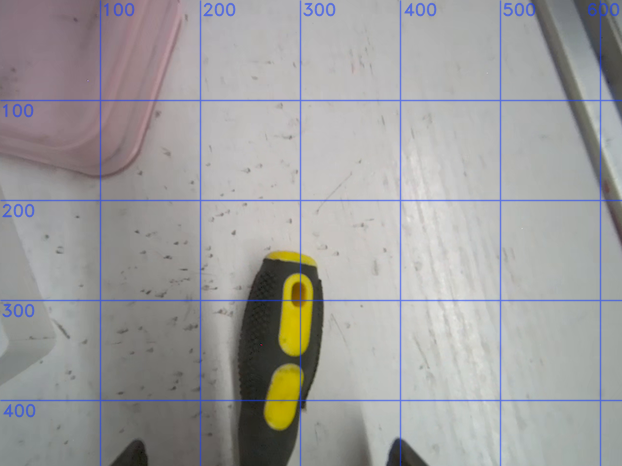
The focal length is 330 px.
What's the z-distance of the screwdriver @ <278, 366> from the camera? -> 9.8 centimetres
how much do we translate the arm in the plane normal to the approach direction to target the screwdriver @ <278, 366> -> 0.4 centimetres right; 1.9 centimetres up
